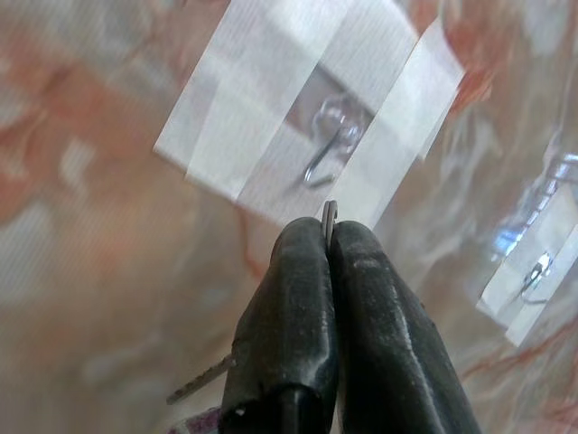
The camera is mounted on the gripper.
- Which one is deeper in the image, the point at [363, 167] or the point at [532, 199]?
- The point at [532, 199].
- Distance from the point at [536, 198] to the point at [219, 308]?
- 21.0 cm.
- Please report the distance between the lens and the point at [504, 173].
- 21.0 cm.
